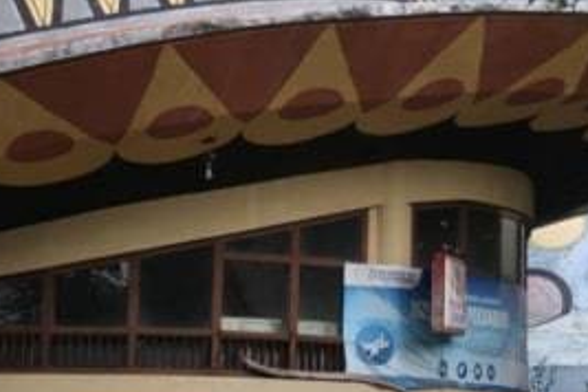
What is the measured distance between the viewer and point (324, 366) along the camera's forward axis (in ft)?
88.7

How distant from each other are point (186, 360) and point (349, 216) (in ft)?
7.22

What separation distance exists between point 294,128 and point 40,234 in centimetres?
263

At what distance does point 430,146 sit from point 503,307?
2.12 meters

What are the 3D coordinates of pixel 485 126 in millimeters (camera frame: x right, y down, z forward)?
(1887, -684, 27418)

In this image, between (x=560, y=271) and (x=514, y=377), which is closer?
(x=514, y=377)

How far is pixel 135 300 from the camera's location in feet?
87.1

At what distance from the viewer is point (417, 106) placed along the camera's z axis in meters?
26.3

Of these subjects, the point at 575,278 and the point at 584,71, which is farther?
the point at 575,278

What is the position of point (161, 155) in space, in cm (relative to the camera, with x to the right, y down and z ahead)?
(-122, -38, 2585)

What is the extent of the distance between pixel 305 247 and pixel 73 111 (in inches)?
123

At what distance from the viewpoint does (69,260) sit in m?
26.5

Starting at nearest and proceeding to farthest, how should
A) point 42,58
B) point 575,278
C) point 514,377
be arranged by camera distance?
point 42,58, point 514,377, point 575,278

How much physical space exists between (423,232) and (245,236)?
206 cm

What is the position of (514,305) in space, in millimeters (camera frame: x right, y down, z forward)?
(2299, 1140, 29045)

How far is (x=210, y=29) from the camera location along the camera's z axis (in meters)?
24.5

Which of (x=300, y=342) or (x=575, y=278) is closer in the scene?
(x=300, y=342)

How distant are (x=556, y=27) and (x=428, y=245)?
305 centimetres

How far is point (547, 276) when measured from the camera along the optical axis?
4369 cm

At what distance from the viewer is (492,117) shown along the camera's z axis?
88.9ft

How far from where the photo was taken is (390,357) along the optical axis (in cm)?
2703

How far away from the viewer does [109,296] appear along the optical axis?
26607 millimetres

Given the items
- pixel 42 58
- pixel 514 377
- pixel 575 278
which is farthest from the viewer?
pixel 575 278
